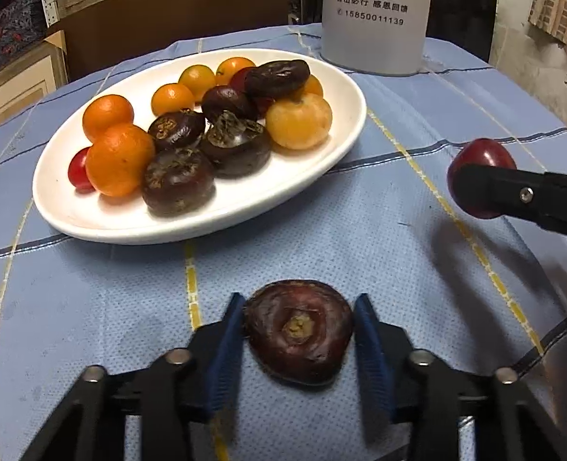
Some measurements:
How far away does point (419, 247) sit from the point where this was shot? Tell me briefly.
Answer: 14.9 cm or so.
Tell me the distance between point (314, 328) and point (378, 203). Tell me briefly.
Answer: About 9.7 cm apart.
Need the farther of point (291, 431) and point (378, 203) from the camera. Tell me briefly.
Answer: Point (378, 203) is further.
